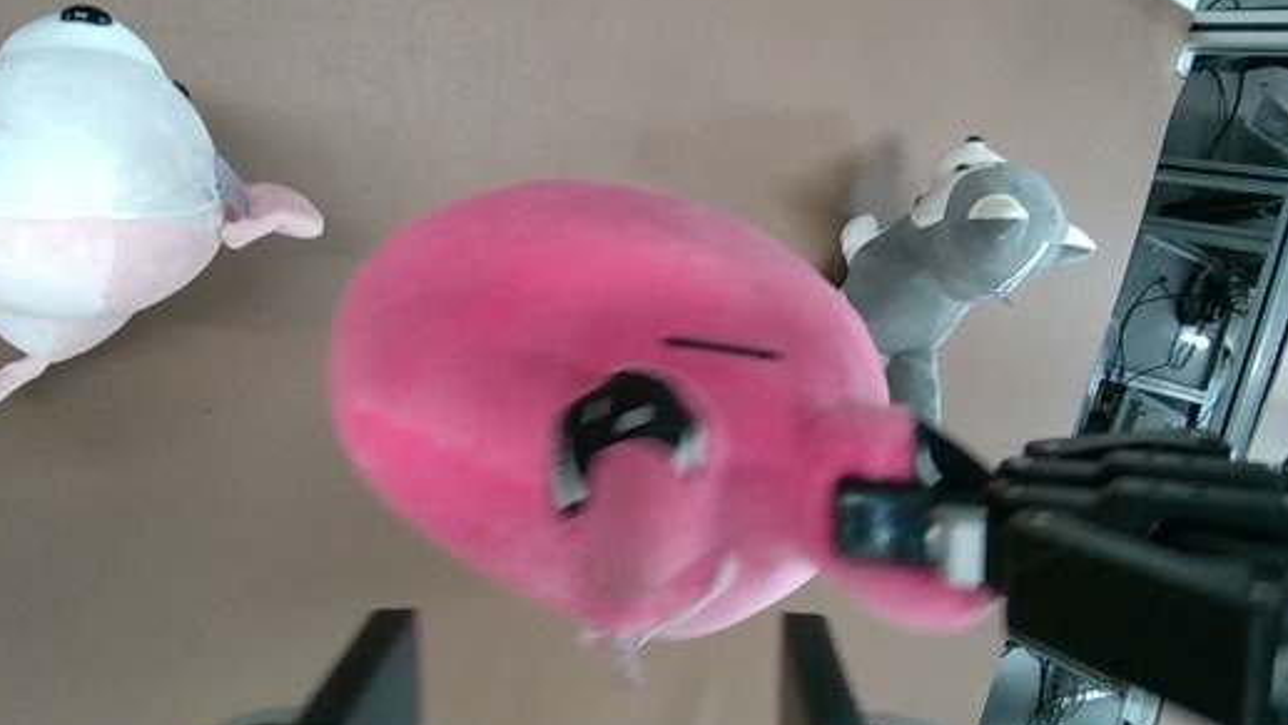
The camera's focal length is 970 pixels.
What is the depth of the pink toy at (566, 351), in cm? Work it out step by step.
True span ≈ 19.1 cm
Opposite edges: (431, 216), (799, 585)
Span in the image = √((799 − 431)² + (585 − 216)²) = 521 px
Depth = focal length × true span ÷ span in the image = 970 × 19.1 ÷ 521 = 35.6 cm
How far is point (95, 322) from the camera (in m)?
0.366
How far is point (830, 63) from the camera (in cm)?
76.5
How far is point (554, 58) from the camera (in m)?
0.609
